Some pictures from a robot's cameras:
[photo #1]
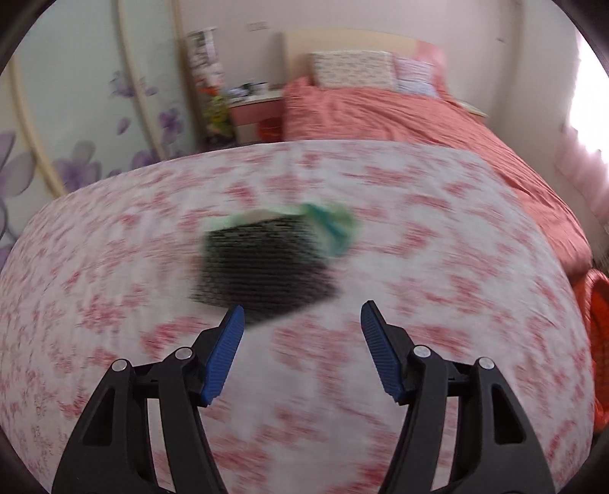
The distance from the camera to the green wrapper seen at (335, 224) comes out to 20.4 centimetres.
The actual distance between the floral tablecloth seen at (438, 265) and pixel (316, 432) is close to 16.1 centimetres.
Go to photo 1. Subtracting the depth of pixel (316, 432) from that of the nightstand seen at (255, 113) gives 146.9 centimetres.
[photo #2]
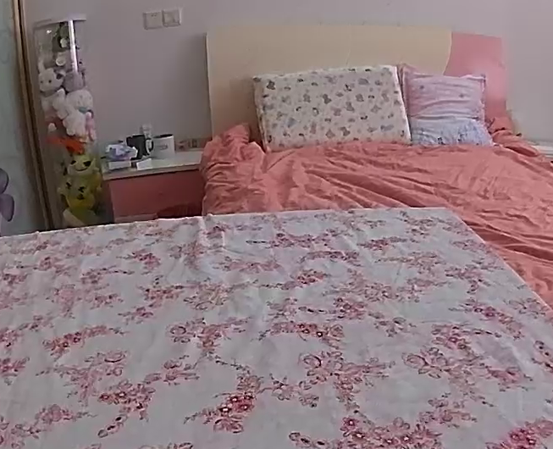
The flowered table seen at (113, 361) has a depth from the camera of 38.4 centimetres.
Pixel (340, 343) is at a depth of 39.7 centimetres.
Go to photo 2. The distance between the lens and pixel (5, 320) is 45.1 centimetres.
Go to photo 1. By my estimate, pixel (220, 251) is 17.9 centimetres from the camera.
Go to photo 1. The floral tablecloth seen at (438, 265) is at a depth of 17.9 centimetres.
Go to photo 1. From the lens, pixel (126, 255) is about 20.6 centimetres away.
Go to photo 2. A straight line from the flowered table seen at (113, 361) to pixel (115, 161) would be 192.6 centimetres long.
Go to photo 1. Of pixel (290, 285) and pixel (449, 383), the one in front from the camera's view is pixel (449, 383).
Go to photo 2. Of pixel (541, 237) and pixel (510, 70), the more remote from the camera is pixel (510, 70).
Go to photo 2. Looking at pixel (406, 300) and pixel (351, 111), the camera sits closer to pixel (406, 300).
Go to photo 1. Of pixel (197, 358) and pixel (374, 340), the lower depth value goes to pixel (197, 358).
